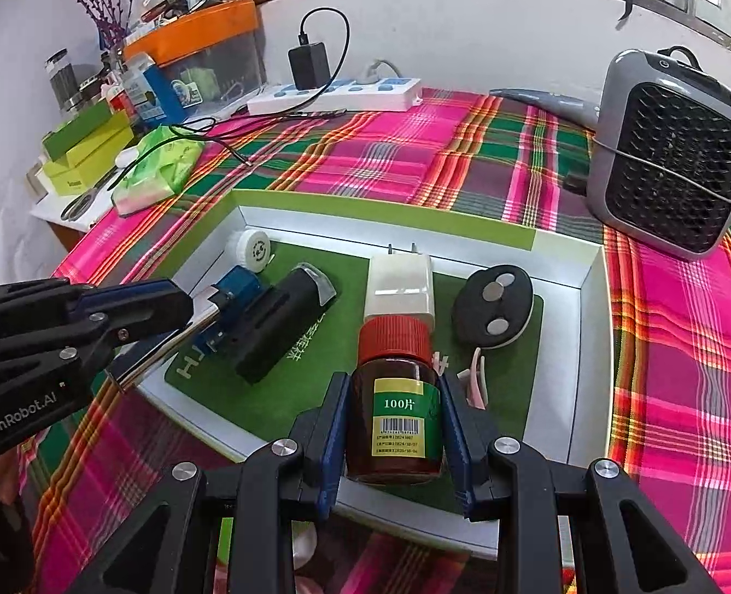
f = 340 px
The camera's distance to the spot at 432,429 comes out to 94 millimeters.
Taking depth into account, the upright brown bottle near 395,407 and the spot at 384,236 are 121 millimeters apart.
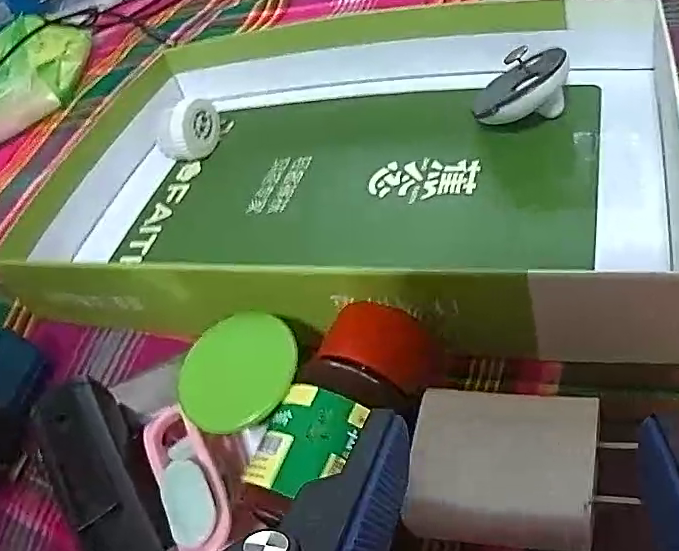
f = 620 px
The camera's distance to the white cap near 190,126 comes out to 257 millimeters.
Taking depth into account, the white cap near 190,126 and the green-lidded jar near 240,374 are 148 millimeters apart.
